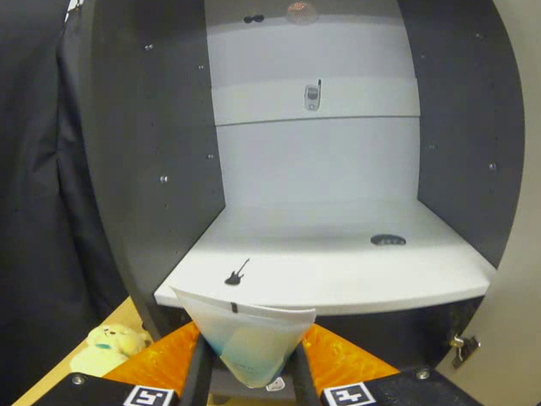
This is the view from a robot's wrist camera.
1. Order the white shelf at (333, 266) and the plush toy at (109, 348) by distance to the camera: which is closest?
The white shelf.
